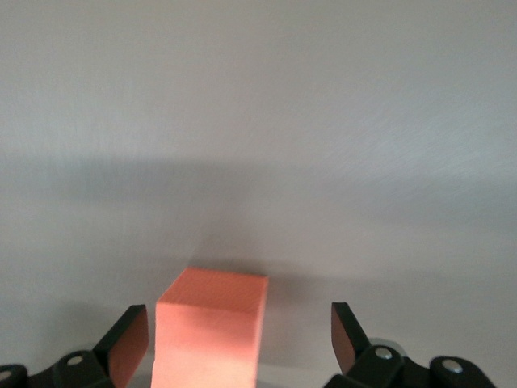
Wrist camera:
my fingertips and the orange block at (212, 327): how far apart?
Approx. 0.018 m

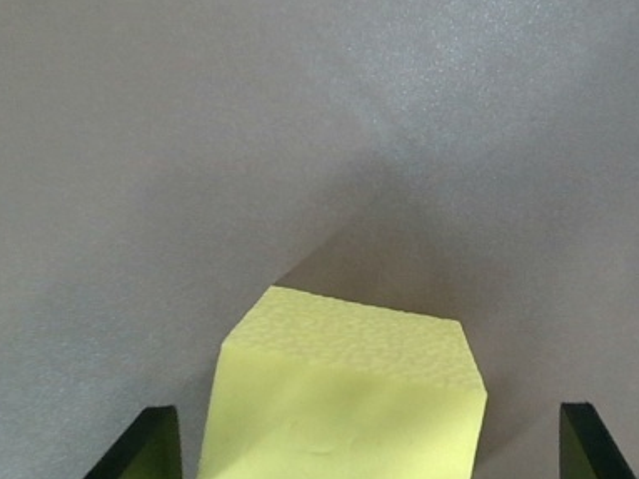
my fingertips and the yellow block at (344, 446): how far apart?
Approx. 0.024 m

